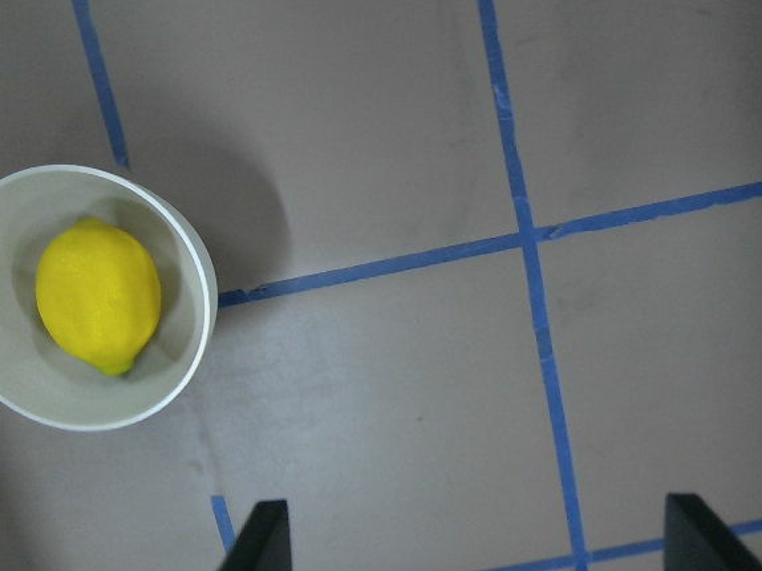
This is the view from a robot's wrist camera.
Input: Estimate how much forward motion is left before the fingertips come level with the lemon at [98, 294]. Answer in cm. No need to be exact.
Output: about 19 cm
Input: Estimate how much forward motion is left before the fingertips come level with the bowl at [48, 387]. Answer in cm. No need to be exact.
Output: about 21 cm
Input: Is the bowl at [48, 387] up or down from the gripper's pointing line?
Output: down
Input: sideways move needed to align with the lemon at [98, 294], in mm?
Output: 199 mm left
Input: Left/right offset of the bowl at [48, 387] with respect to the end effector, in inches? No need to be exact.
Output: 10 in left
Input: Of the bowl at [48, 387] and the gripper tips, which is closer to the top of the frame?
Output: the bowl at [48, 387]
